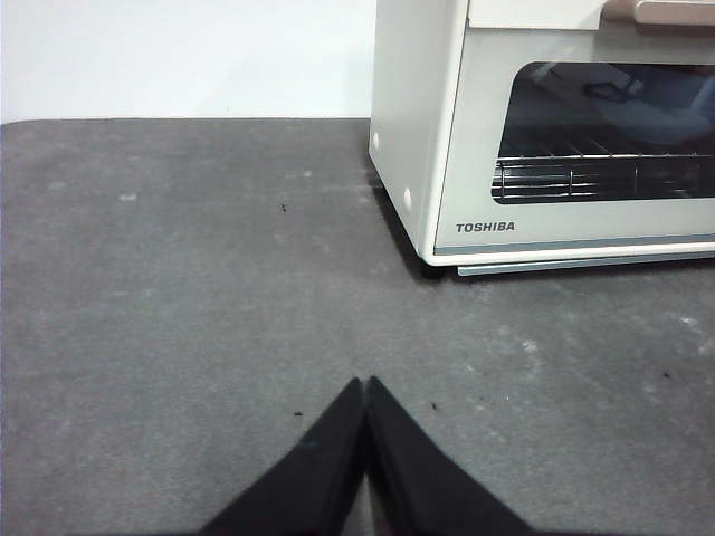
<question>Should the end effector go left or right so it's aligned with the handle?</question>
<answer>Right, I think.</answer>
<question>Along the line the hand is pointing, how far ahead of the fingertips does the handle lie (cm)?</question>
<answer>17.9 centimetres ahead.</answer>
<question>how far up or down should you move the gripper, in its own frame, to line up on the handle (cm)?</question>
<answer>Jog 10.1 centimetres up.</answer>
